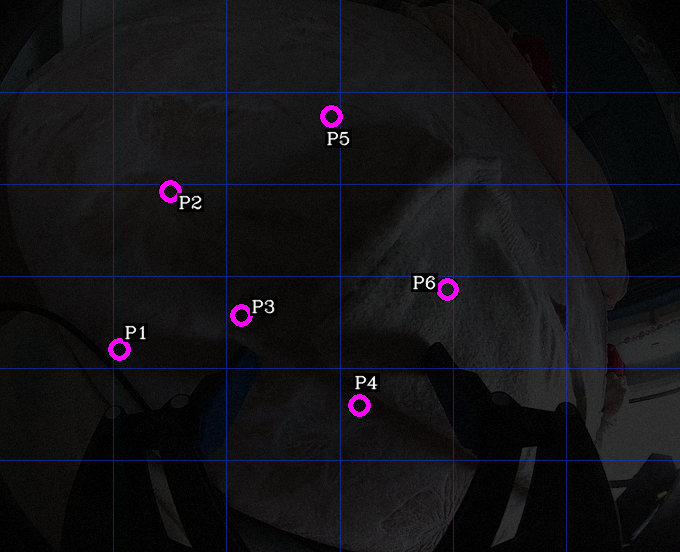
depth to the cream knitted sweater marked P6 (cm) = 15
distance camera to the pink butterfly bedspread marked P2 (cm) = 10
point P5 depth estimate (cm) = 17
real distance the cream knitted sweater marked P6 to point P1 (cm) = 18
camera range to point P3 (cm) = 11
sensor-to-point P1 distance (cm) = 8
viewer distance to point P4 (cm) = 13
